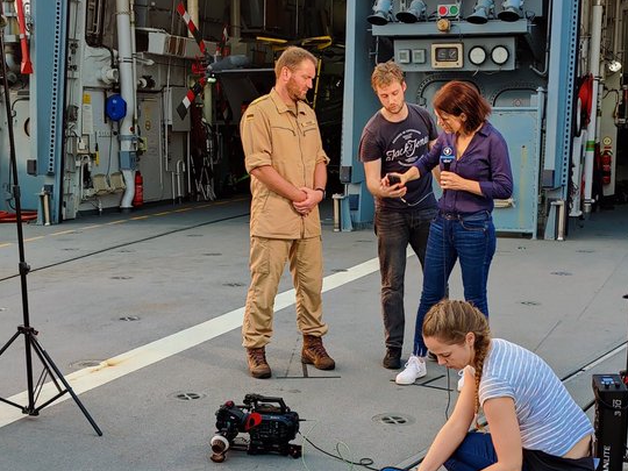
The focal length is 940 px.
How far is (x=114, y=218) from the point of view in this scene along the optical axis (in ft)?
52.2

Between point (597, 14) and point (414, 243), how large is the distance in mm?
9784

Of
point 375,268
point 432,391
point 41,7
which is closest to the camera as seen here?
point 432,391

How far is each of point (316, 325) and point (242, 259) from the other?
4798 mm

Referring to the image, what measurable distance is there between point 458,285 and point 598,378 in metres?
4.74

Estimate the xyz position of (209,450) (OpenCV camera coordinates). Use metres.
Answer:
(-0.55, 1.15, 4.99)

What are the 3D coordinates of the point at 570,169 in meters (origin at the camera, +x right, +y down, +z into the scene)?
(3.61, -0.93, 13.12)

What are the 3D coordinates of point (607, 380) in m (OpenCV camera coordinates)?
(1.39, 0.69, 4.36)

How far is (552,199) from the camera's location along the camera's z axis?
1274 cm

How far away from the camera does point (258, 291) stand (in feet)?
20.6

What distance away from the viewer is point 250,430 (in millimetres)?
4850

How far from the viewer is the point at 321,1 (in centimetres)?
2327

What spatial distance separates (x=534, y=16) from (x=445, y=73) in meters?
1.44

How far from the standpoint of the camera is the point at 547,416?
12.7ft

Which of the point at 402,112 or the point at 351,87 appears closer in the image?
the point at 402,112

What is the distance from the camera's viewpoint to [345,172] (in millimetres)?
13463

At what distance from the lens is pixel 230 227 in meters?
14.5

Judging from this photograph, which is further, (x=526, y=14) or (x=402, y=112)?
(x=526, y=14)

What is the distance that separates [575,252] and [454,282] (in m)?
2.79

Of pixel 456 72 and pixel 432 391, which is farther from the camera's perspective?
pixel 456 72

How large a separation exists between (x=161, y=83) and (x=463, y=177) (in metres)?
12.4

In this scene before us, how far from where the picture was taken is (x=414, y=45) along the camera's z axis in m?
13.4

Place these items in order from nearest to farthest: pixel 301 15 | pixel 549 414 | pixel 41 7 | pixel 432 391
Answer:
1. pixel 549 414
2. pixel 432 391
3. pixel 41 7
4. pixel 301 15
